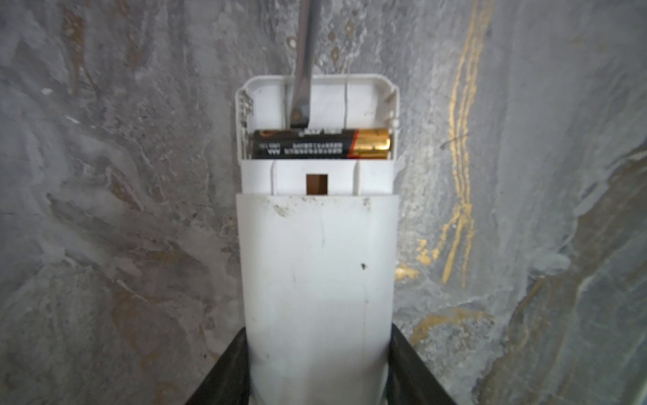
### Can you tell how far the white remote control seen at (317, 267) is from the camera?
Approximately 7.2 centimetres.

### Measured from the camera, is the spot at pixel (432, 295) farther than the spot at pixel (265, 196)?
Yes.

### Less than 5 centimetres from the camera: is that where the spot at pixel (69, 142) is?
No.

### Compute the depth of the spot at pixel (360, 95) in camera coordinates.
Approximately 7.5 centimetres.

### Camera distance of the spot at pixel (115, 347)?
Approximately 10.2 centimetres.

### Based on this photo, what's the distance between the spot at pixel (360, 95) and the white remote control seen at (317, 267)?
Approximately 5.4 centimetres.

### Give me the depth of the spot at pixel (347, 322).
Approximately 7.5 centimetres.

